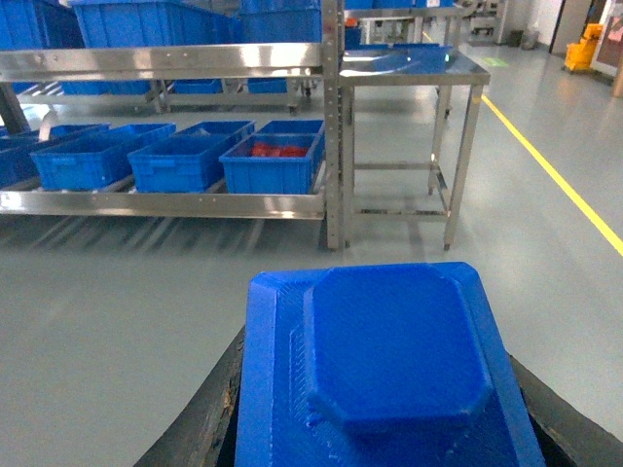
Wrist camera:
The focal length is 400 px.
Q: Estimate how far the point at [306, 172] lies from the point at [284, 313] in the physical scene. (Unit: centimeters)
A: 147.3 cm
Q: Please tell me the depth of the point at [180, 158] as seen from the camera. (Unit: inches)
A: 61.9 in from the camera.
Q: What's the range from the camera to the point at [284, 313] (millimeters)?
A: Estimated at 70 mm.
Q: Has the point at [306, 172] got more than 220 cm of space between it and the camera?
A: No
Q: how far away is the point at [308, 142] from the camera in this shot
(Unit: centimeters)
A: 191.6 cm from the camera.
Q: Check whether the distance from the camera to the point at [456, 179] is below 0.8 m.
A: No
